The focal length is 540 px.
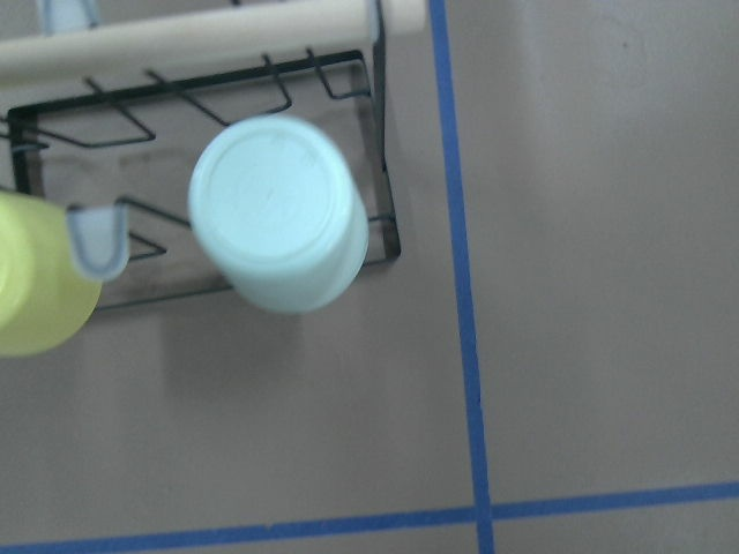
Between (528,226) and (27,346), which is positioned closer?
(27,346)

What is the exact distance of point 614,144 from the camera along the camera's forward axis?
341 mm

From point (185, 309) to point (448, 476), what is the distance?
196 mm

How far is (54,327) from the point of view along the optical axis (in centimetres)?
22.9

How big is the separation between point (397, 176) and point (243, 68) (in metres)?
0.122

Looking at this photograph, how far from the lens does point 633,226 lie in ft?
1.113

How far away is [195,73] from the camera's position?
1.137 feet

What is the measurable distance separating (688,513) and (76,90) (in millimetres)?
471

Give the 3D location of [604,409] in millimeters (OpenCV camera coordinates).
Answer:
(147, 81, 335)

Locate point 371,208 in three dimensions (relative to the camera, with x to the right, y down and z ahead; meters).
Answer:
(0.001, -0.045, 0.341)

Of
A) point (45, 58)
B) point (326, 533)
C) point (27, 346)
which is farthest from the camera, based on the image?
point (326, 533)

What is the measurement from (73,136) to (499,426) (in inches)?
12.90

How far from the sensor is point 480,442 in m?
0.335

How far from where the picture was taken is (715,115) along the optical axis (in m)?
0.341

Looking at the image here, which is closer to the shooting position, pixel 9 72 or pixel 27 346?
pixel 9 72

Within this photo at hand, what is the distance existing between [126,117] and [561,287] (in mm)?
299

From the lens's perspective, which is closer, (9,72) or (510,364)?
(9,72)

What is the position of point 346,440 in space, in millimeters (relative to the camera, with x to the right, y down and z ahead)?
(-14, 101, 336)

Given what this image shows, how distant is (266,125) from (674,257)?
0.277 metres

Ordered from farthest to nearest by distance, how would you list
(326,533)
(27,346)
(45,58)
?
(326,533) > (27,346) > (45,58)

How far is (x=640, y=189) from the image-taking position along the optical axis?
340mm

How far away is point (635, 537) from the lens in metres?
0.331

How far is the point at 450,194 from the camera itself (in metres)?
0.342
